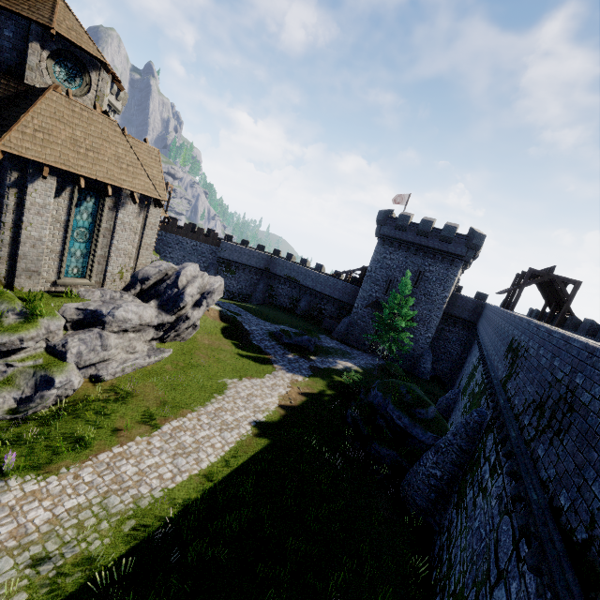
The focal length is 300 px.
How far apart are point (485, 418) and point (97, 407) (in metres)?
17.3

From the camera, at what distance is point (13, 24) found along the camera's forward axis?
13.8 metres

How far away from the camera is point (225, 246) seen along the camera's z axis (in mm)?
46531

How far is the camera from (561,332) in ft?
23.4

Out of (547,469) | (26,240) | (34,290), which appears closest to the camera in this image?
(547,469)

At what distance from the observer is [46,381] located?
1255cm

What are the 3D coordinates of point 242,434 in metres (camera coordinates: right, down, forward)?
(-2.99, 6.97, 15.55)

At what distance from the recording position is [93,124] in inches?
587

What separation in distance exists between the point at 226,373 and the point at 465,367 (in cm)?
2462

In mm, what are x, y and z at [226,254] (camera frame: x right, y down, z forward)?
(-11499, -7104, 46875)

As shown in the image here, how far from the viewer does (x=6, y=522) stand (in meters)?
8.65

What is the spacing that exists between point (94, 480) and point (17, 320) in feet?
23.4

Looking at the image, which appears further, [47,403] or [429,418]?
[429,418]

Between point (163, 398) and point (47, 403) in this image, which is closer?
point (47, 403)

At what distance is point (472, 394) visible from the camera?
64.8 feet

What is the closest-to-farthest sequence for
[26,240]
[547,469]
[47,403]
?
1. [547,469]
2. [47,403]
3. [26,240]

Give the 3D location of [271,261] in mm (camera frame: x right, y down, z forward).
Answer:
(-4632, -6302, 48594)

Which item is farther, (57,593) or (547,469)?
(57,593)

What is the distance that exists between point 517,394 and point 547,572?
5102 mm

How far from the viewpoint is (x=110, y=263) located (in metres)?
16.7

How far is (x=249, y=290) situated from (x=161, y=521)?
134 feet

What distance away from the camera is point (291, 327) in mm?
36156

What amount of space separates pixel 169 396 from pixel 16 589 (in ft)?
29.6
